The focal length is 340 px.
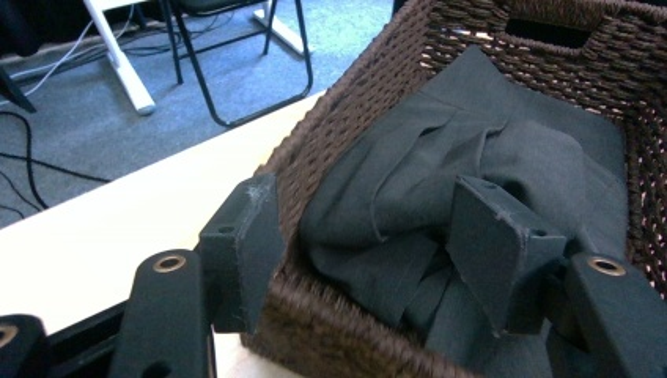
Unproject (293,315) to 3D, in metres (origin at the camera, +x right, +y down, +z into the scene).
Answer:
(-0.016, 0.050, 0.136)

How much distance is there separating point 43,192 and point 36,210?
0.07m

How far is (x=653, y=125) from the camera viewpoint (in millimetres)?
330

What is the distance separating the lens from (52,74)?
1.47 m

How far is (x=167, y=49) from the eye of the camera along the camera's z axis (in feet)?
5.29

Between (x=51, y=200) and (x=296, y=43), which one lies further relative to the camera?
(x=296, y=43)

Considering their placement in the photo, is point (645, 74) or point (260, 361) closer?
point (260, 361)

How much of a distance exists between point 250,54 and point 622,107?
4.970 ft

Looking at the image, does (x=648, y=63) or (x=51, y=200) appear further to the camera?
(x=51, y=200)

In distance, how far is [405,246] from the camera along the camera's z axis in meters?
0.23

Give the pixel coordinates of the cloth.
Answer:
(490, 133)

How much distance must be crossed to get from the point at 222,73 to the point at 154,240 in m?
1.37

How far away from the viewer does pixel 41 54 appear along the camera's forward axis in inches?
61.19

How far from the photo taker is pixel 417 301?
22.4cm

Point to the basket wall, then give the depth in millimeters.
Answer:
(354, 87), 242 millimeters

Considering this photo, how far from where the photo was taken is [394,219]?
197mm

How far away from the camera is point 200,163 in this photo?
339 millimetres

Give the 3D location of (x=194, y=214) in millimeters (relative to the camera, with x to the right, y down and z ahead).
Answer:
(-122, 22, 298)

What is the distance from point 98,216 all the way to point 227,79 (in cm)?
129.5
